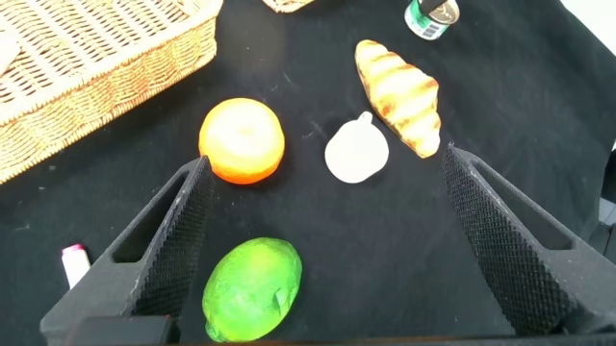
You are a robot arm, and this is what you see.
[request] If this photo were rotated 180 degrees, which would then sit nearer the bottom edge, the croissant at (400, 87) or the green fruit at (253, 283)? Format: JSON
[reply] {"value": "the croissant"}
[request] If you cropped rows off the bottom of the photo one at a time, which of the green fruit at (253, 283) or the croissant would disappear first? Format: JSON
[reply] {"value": "the green fruit"}
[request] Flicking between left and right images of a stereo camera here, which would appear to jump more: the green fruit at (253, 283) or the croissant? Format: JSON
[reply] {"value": "the green fruit"}
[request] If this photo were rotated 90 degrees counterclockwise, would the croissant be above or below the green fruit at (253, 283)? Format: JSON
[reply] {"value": "above"}
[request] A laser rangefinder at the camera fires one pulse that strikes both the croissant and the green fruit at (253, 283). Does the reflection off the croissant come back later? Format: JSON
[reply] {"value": "yes"}
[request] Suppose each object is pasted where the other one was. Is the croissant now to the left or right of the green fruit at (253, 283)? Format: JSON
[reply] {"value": "left"}
